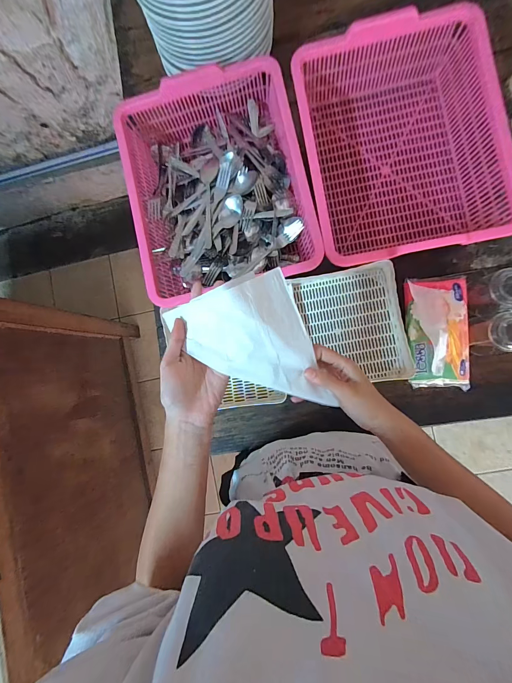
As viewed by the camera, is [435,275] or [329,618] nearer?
[329,618]

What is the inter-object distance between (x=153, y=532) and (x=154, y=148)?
700mm

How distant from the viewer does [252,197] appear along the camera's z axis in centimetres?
58.1

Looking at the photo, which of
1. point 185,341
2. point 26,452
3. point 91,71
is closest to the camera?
point 185,341

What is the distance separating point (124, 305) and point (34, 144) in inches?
28.35

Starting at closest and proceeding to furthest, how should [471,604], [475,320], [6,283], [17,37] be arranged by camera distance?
1. [471,604]
2. [475,320]
3. [17,37]
4. [6,283]

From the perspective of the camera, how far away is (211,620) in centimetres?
19.6

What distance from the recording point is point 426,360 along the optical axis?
0.564 m

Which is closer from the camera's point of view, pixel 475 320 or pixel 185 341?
pixel 185 341

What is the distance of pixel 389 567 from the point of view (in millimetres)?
210

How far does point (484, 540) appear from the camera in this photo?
23.4 cm

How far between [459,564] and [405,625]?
0.183 ft

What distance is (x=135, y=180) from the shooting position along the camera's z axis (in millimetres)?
578

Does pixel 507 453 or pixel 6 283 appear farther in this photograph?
pixel 6 283

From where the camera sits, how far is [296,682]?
0.533ft

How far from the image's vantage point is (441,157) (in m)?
0.609

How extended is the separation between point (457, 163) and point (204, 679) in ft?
2.550

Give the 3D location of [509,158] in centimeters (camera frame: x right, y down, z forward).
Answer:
(39.5, -28.5, 49.2)

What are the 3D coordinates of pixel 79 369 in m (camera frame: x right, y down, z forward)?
(-0.546, 0.086, 0.977)

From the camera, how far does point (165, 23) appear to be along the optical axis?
56.9 centimetres

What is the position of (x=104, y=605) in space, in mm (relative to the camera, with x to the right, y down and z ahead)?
(-132, 229, 275)

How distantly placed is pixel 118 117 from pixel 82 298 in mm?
1103

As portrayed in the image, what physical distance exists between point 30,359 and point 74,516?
417mm
